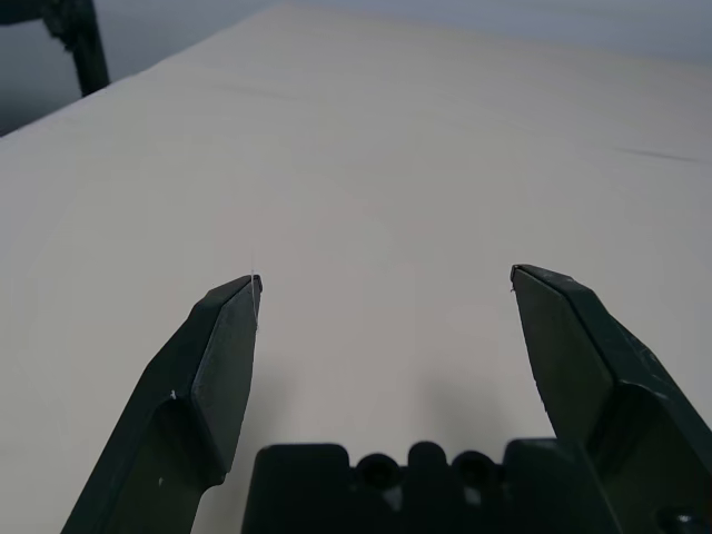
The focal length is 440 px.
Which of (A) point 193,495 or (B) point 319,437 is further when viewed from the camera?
(B) point 319,437

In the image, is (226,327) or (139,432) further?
(226,327)

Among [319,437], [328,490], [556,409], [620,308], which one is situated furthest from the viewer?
[620,308]

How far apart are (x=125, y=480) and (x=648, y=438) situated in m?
0.085

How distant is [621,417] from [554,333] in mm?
25

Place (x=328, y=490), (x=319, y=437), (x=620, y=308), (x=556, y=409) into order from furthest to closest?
(x=620, y=308) → (x=319, y=437) → (x=556, y=409) → (x=328, y=490)

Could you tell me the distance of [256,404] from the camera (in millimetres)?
151

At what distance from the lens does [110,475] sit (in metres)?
0.066

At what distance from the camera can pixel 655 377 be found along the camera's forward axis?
77 mm

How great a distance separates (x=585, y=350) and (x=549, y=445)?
2.6 cm

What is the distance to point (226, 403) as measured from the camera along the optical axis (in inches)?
3.68

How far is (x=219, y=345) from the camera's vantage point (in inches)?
3.68

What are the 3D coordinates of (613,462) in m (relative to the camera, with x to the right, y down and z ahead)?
(0.048, 0.036, 0.081)

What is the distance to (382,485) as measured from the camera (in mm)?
69

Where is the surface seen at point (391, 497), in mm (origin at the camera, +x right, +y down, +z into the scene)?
(5, 33, 63)

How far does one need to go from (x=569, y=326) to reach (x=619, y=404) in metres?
0.020

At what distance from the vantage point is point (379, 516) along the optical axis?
2.40 inches

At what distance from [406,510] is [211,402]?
0.044 meters

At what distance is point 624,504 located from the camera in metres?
0.079

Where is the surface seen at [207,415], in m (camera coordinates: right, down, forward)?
(-0.028, 0.028, 0.083)

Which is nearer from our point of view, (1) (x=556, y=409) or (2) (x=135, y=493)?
(2) (x=135, y=493)

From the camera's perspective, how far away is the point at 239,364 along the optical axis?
0.344 ft

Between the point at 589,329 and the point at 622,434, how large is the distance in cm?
2.0
